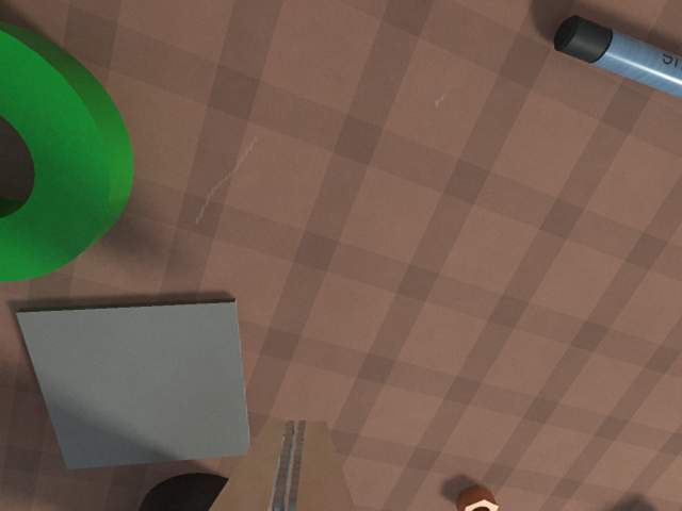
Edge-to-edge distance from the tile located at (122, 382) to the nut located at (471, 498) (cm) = 10
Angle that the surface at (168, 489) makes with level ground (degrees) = 84
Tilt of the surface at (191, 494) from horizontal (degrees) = 85
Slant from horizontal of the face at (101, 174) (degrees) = 0
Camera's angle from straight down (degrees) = 23
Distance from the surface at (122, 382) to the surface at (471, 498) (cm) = 16
